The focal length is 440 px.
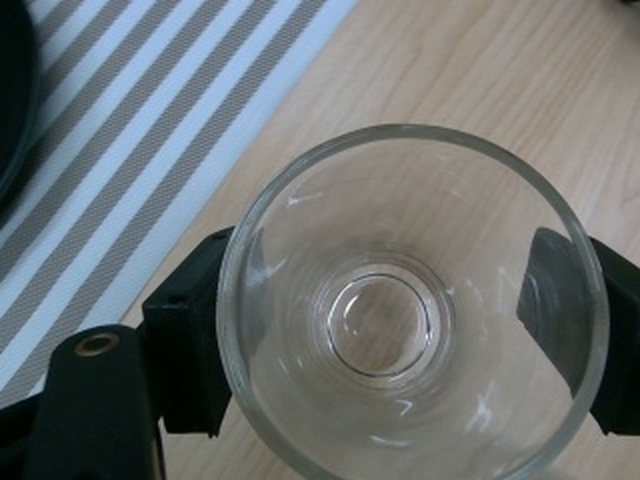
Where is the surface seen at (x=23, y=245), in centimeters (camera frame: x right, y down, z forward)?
(-14.3, 0.2, 22.1)

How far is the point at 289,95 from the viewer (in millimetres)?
226

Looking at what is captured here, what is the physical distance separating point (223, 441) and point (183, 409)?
0.433 ft

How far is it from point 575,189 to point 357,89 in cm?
12.0

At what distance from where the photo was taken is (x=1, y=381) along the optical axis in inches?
8.20

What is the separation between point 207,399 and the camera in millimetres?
77

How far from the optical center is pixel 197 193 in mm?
219

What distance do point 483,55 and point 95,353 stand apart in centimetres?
22.6

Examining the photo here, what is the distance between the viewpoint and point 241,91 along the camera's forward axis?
8.99 inches

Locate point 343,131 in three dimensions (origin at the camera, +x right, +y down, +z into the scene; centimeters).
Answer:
(1.2, -5.5, 21.9)

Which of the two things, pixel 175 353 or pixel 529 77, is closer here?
pixel 175 353

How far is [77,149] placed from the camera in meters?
0.229

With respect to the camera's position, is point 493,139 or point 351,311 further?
point 493,139

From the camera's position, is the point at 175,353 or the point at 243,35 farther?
the point at 243,35

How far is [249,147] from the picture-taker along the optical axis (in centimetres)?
22.2

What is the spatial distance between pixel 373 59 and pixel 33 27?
0.540 ft

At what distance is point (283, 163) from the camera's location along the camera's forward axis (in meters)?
0.219
